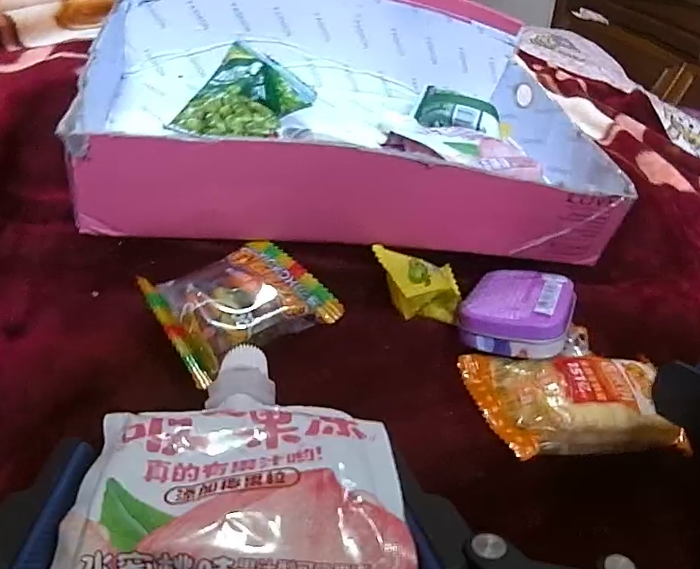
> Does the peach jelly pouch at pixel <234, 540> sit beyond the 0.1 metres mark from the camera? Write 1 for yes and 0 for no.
0
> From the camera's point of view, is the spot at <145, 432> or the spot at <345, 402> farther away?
the spot at <345, 402>
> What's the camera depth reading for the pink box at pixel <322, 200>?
0.182 metres
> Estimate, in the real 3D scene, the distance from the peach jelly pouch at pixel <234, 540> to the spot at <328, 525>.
0.016 metres
